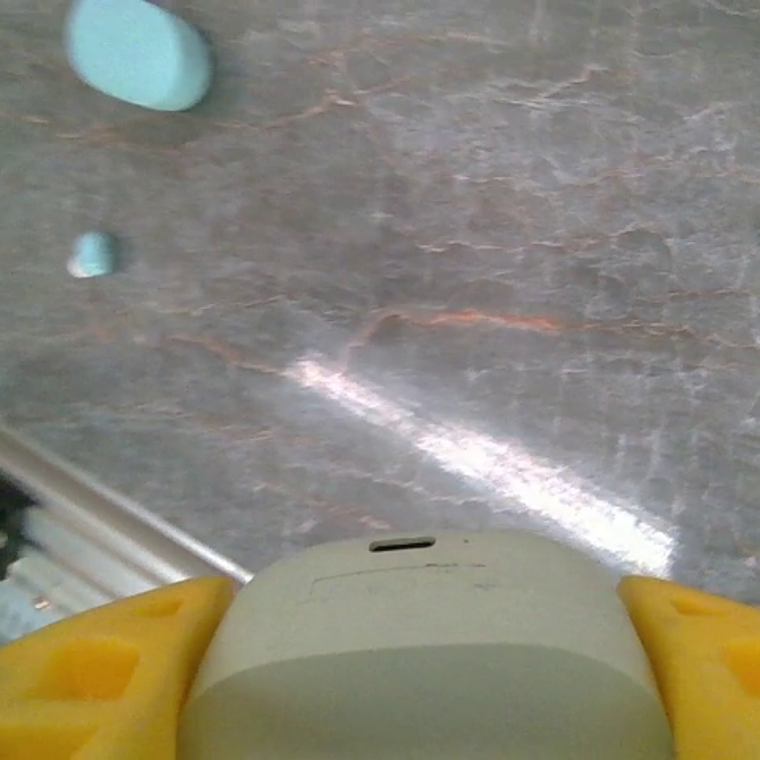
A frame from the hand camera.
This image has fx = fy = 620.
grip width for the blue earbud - 2.0 cm
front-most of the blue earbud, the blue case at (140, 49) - the blue case
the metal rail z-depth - 36.4 cm
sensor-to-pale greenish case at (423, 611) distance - 7.3 cm
